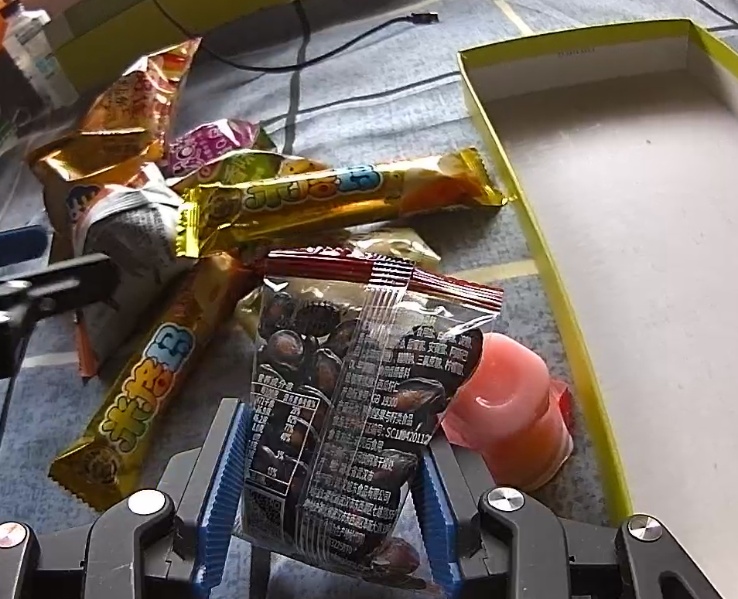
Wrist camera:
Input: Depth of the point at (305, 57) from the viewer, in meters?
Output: Approx. 0.335 meters
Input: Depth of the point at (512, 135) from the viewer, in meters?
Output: Approx. 0.215 meters
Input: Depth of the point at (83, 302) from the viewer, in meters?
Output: Approx. 0.159 meters
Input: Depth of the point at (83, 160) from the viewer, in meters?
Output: Approx. 0.248 meters
